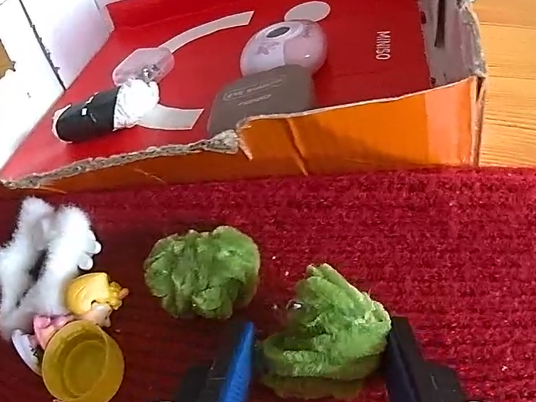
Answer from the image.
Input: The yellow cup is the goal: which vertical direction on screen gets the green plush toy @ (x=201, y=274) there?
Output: down
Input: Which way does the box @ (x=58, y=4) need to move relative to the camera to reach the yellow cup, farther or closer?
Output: closer
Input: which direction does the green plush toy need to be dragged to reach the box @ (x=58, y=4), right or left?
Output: left
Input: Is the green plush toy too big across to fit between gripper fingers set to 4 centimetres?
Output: nope
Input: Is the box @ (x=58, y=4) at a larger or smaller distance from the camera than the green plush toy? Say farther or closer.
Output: farther
